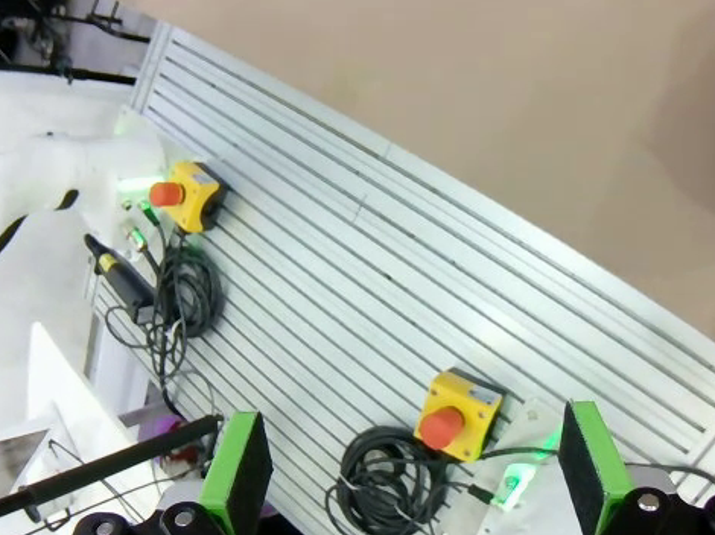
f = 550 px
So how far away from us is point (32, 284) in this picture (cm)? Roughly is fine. about 200 cm
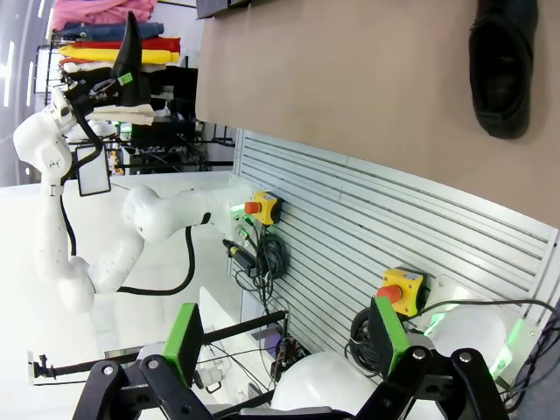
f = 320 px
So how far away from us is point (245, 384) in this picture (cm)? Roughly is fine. about 102 cm
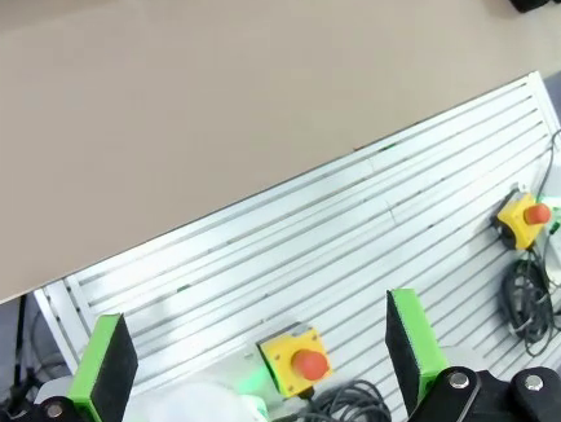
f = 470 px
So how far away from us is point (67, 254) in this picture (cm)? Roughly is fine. about 44 cm
